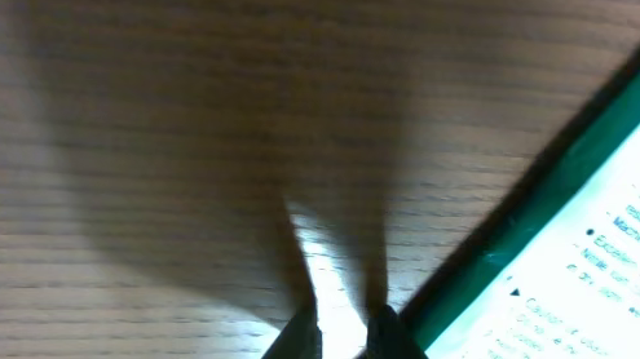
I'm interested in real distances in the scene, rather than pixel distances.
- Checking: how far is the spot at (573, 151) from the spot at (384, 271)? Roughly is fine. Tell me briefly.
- Roughly 2 inches.
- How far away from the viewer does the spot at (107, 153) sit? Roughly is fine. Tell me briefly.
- Somewhere near 3 inches.
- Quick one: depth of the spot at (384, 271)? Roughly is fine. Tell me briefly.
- Close to 4 inches.
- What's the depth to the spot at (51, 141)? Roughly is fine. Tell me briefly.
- Somewhere near 3 inches.
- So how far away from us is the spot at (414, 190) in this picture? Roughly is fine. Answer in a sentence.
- It's about 3 inches away.
